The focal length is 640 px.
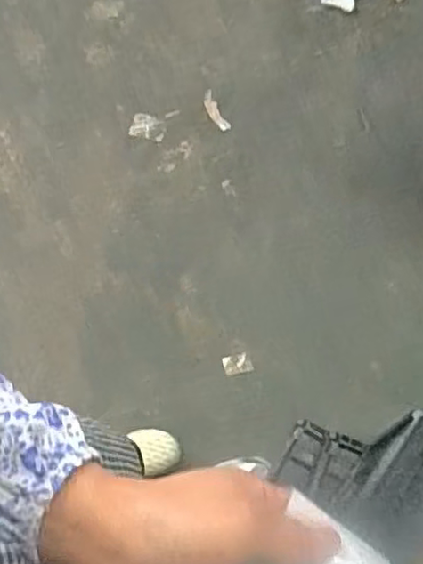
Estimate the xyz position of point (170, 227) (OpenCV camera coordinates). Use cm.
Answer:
(-10.4, -13.0, 157.4)

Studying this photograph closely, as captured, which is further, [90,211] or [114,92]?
[114,92]

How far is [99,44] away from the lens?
6.382 ft

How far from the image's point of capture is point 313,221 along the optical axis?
1666 millimetres

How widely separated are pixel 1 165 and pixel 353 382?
103.8cm

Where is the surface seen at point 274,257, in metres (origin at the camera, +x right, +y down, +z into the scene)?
(0.149, -0.055, 1.600)

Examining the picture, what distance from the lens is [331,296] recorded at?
1544 millimetres

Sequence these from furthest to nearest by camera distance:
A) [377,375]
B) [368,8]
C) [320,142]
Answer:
[368,8] → [320,142] → [377,375]

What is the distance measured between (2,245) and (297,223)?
0.742m

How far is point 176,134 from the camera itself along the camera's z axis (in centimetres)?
175.0

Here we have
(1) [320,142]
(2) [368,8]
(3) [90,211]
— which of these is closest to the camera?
(3) [90,211]

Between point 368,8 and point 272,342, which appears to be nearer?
point 272,342

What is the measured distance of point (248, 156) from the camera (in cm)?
170.9

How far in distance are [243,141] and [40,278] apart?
25.41 inches

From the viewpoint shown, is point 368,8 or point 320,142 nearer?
point 320,142

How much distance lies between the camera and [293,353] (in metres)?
1.452

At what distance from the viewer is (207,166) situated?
66.61 inches

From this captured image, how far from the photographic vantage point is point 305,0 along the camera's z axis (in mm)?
1995

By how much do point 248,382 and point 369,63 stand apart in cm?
100.7

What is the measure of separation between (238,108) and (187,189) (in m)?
0.311

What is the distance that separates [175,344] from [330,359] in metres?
0.344

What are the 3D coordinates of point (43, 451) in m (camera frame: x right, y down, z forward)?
(-0.080, 0.081, 0.292)

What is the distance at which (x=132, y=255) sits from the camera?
1513 millimetres
